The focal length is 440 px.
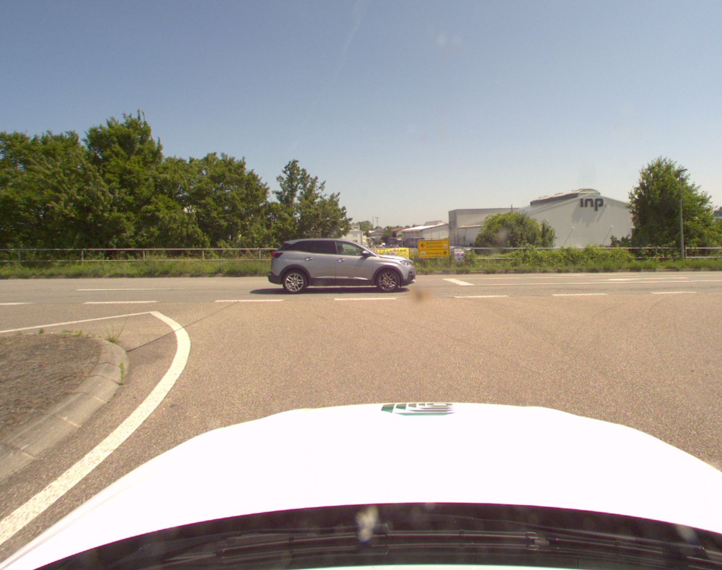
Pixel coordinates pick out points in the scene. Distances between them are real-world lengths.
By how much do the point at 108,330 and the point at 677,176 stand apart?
102ft

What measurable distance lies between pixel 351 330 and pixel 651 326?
202 inches

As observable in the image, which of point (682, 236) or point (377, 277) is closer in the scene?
point (377, 277)

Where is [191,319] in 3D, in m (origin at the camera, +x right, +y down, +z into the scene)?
(-3.18, 0.60, 8.98)

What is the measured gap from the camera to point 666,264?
2276 cm

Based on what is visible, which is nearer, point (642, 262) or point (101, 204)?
point (642, 262)

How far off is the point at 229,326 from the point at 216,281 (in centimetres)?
1055

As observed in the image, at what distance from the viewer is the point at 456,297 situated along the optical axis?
453 inches

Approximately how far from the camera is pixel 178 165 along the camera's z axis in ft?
89.5

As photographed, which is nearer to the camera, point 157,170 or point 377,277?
point 377,277

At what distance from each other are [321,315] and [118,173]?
22202 mm

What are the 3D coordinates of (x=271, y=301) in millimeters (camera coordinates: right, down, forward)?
(-2144, 357, 11257)

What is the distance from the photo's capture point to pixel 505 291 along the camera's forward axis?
1257cm

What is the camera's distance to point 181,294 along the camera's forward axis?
13117 millimetres

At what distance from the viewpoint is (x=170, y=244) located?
2619cm

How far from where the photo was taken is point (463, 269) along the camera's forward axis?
22.0m

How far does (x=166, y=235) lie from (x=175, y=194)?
330 cm

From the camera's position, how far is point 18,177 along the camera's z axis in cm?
2635

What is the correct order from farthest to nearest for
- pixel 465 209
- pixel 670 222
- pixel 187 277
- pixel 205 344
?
pixel 465 209 > pixel 670 222 > pixel 187 277 > pixel 205 344

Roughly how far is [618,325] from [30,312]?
38.9ft

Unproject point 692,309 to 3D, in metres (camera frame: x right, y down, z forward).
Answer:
(7.13, 0.54, 8.73)

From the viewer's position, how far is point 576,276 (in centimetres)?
1861

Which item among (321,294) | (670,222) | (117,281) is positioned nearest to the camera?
(321,294)
